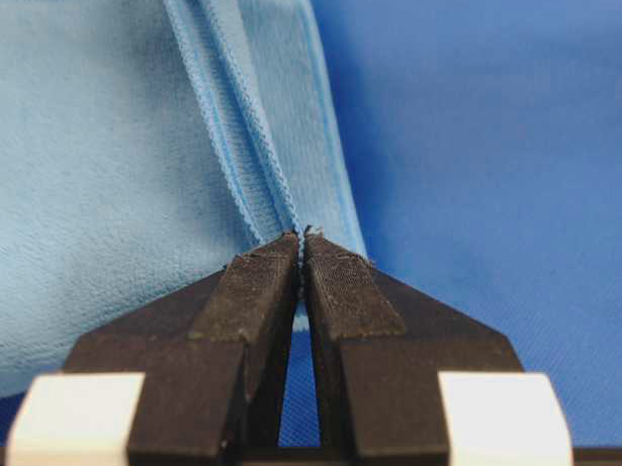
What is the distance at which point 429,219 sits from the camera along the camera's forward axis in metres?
0.213

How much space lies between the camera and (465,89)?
227 millimetres

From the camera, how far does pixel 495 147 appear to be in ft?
0.723

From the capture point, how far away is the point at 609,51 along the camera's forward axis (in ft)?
0.756

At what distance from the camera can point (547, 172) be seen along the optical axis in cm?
21.8

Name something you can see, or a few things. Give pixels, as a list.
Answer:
- hem [272,176]

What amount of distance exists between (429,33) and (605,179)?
0.260 ft

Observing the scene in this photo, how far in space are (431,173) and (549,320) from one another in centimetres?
6.1

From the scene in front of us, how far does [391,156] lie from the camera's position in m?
0.220

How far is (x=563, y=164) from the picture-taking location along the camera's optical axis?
21.8cm

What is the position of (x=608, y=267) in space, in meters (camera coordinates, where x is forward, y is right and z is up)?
(0.207, 0.095, -0.011)

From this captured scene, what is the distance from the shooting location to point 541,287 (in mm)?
206

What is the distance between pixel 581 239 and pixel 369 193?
0.070 metres

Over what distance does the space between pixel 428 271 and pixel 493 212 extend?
0.098 ft

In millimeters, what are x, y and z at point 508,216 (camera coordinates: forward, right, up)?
(213, 65, 5)
